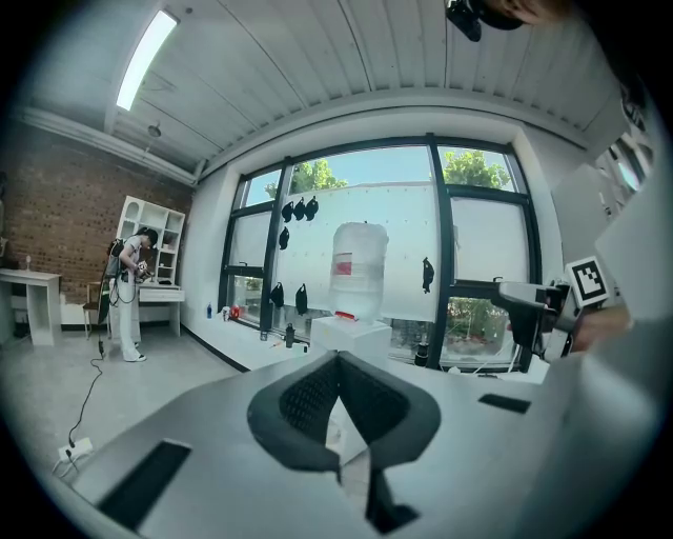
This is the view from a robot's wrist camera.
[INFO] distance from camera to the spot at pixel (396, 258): 1.3 m
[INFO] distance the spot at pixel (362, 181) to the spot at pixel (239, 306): 2.2 m
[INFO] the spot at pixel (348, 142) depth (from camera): 1.5 m
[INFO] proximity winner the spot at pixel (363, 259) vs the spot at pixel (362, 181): The spot at pixel (363, 259)
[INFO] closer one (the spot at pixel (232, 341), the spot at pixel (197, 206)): The spot at pixel (232, 341)
